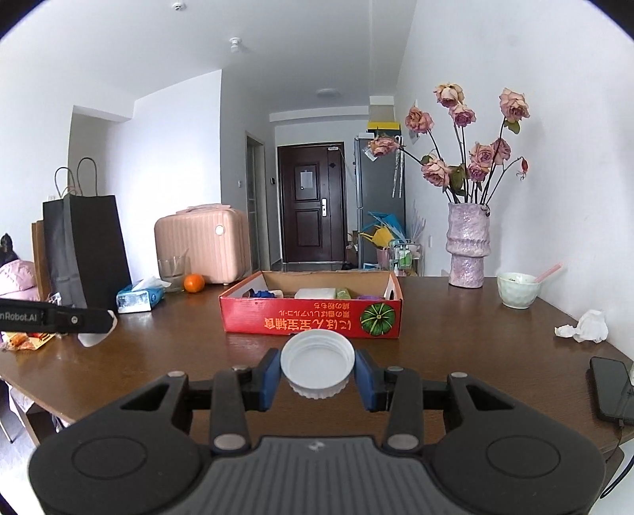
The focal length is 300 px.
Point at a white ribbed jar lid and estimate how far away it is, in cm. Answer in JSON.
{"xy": [317, 367], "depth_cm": 12.7}
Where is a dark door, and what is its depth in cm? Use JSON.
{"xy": [310, 222], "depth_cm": 506.7}
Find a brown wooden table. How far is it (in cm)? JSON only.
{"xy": [178, 349], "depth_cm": 46.4}
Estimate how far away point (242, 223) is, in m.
0.900
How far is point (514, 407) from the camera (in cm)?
6.3
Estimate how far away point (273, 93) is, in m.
3.443
